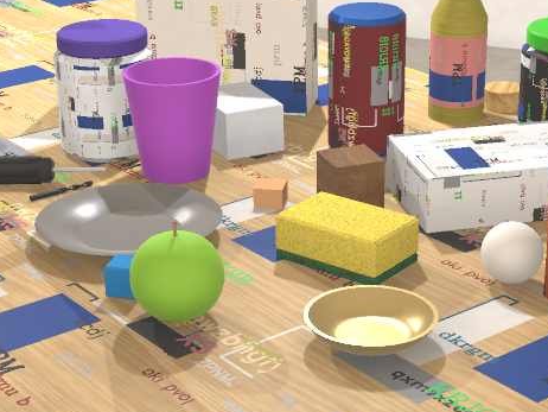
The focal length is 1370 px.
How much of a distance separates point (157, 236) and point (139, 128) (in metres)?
0.245

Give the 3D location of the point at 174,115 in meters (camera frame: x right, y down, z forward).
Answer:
(-0.080, -0.072, 1.104)

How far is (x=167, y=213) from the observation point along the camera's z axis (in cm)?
106.5

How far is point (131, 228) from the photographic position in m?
1.041

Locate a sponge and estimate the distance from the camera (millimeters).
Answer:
(348,238), 949 millimeters

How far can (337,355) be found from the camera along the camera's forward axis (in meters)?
0.860

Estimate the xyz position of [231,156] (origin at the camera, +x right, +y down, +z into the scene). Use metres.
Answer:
(-0.036, -0.043, 1.184)

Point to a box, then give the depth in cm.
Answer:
(473, 175), 102.4 cm

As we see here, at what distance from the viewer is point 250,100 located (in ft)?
3.935

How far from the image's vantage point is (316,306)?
0.888 metres

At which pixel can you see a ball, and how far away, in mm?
(511, 252), 927 mm

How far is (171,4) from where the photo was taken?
1.279 m

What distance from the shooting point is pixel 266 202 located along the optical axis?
3.553 ft

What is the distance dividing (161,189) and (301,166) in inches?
5.50

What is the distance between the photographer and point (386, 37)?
1.143 metres
